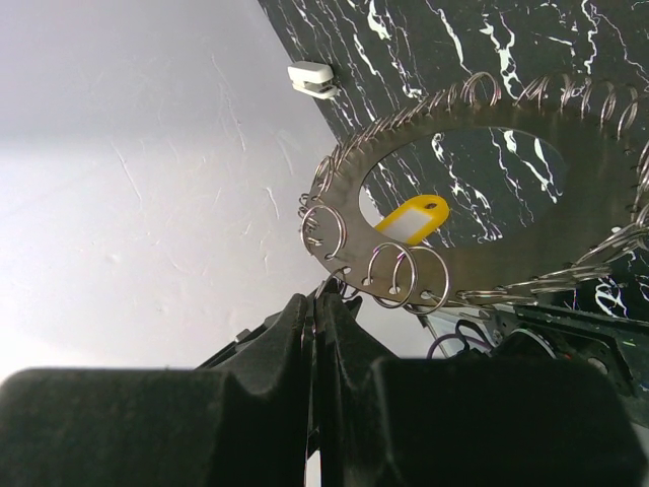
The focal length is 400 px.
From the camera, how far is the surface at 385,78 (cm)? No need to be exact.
Looks like 46 centimeters.
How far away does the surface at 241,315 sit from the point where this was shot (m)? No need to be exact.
0.69 meters from the camera.
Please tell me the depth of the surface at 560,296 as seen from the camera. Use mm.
Roughly 407 millimeters.
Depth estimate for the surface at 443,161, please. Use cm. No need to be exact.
Somewhere near 45 centimeters.
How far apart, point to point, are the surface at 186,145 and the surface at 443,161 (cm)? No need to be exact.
Looks like 41 centimeters.
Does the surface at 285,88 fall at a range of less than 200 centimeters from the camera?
Yes.
